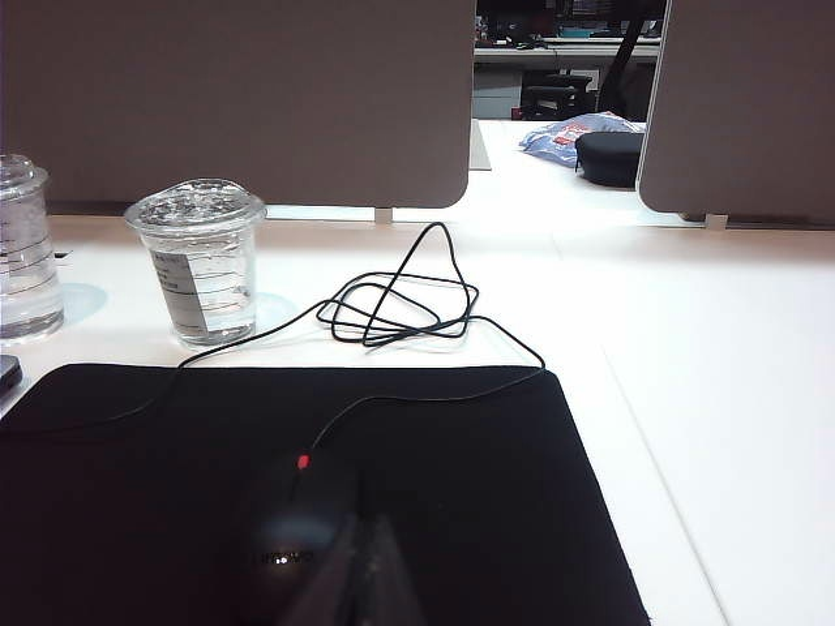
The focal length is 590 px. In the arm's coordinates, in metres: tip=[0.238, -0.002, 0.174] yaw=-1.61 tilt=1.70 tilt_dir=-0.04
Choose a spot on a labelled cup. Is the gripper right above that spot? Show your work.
Labelled cup: pixel (200, 261)
Spot straight below the gripper: below the picture
Error right in the picture ≈ -0.154 m
Error up in the picture ≈ 0.322 m
Picture right, in the arm's axes = (cos(yaw), sin(yaw)) = (cos(-1.61), sin(-1.61)) = (-0.039, -0.999)
Picture up, in the arm's axes = (-sin(yaw), cos(yaw)) = (0.999, -0.039)
Move = error right × picture right + error up × picture up = -0.154 × (-0.039, -0.999) + 0.322 × (0.999, -0.039) = (0.328, 0.141) m
New position = tip + move = (0.238, -0.002) + (0.328, 0.141) = (0.566, 0.139) m
Length of the move = √(0.328² + 0.141²) = 0.357 m
Lined up (within 0.02 m)? 0.357 ≥ 0.02, so no
